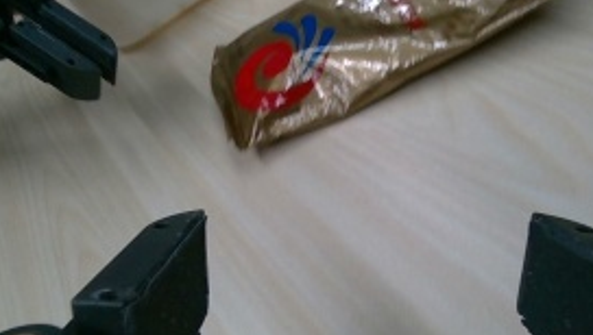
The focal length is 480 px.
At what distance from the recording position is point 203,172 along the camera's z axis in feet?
0.807

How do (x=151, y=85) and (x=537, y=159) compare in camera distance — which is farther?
(x=151, y=85)

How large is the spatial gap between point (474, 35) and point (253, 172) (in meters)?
0.121

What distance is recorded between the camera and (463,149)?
0.199m

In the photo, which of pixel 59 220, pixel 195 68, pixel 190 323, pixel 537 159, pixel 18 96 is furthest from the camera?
pixel 18 96

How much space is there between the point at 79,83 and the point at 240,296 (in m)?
0.129

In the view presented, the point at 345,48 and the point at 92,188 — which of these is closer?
the point at 345,48

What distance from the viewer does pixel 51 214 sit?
26.9 centimetres

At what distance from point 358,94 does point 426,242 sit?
85mm

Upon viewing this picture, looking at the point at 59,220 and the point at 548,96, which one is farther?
the point at 59,220

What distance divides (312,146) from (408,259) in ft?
0.259

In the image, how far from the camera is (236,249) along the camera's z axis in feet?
0.678

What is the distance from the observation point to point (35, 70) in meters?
0.232

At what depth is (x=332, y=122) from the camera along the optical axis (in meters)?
0.236

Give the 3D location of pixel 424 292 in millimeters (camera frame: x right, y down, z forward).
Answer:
(46, 45, 165)

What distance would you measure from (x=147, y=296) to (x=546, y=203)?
15.2 cm

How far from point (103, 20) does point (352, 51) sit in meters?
0.190

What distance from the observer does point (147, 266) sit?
75 mm

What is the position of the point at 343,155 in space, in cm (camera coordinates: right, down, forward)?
(2.2, -0.5, 22.0)

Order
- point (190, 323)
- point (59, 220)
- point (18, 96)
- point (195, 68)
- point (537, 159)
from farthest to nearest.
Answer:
point (18, 96) > point (195, 68) > point (59, 220) > point (537, 159) > point (190, 323)

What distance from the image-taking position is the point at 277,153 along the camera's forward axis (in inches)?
9.29

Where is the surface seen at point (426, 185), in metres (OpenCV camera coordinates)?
(0.054, 0.008, 0.193)

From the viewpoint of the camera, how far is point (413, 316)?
16.1 centimetres
